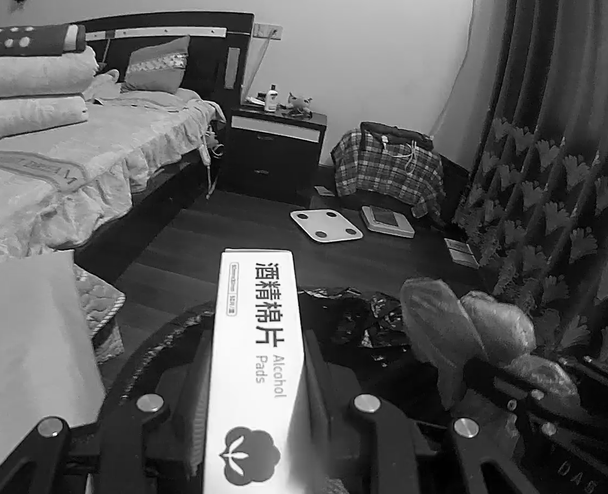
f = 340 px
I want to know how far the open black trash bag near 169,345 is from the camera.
The open black trash bag near 169,345 sits about 0.26m away.

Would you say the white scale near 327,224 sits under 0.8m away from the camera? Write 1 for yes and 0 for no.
0

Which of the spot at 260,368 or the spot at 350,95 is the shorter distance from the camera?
The spot at 260,368, by the look of it.

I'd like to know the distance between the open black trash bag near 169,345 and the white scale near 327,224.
Around 1.44m.

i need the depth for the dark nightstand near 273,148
It's about 1.67m away.

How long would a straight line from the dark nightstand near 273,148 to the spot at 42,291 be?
roughly 1.49m

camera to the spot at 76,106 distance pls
It's 1.03m away.

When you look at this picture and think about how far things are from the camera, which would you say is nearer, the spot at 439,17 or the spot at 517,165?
The closer one is the spot at 517,165.

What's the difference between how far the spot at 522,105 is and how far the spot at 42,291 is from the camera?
0.97m farther.

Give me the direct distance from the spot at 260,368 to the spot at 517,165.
Close to 1.67m.

